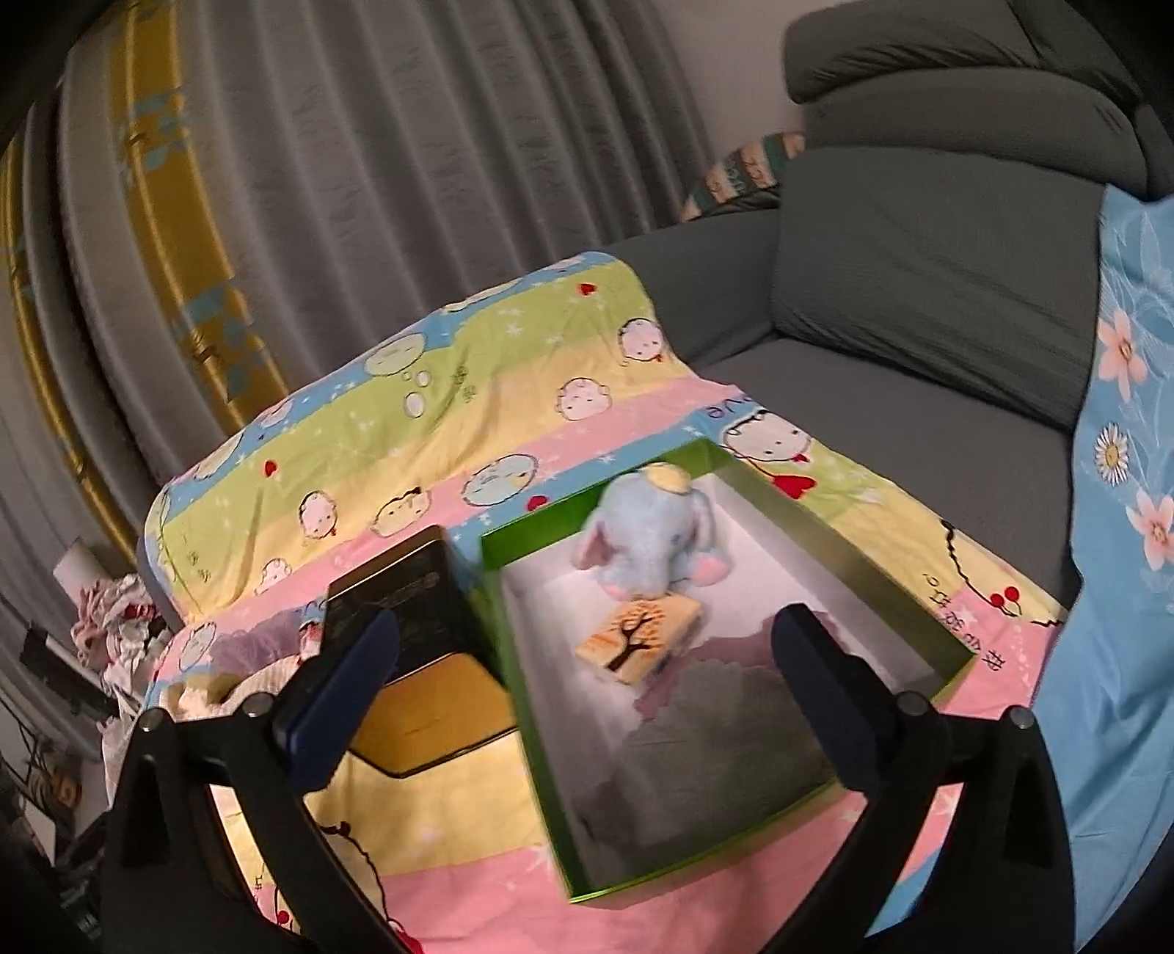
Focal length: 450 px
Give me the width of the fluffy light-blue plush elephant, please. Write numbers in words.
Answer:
ten centimetres
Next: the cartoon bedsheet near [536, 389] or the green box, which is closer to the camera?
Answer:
the green box
